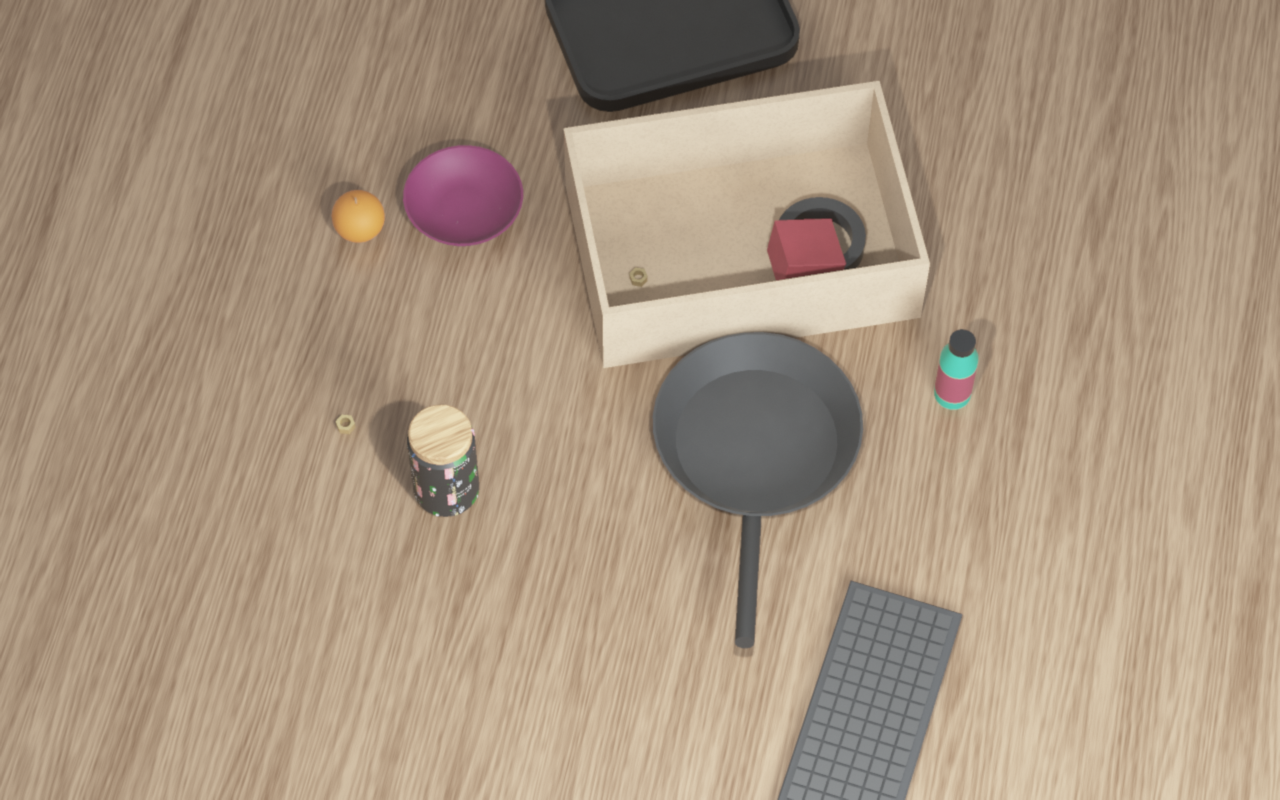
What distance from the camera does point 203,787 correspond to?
3.180 meters

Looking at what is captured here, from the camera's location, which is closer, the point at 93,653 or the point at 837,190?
the point at 93,653

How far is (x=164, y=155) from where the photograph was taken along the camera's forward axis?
3584 millimetres

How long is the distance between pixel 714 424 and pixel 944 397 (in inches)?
10.51

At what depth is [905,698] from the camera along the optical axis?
10.555ft

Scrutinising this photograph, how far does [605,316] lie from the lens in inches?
131.46

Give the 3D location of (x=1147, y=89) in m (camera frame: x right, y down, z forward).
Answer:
(0.627, -0.383, 3.638)

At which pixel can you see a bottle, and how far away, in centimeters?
(956, 370), 333.9 centimeters

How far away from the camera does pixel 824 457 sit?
11.082 feet

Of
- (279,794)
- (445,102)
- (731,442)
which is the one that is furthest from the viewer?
(445,102)

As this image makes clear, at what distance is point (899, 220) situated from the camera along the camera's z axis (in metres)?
3.465

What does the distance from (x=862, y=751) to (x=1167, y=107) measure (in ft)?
3.125

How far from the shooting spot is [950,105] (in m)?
3.625

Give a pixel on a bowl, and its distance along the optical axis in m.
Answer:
[463, 195], 3.552 m

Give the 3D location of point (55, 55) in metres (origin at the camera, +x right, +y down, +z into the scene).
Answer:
(-0.725, -0.428, 3.657)

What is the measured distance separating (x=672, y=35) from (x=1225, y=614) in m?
1.002

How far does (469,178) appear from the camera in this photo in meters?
3.563

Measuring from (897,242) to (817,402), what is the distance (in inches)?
9.10

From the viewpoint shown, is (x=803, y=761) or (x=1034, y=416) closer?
(x=803, y=761)
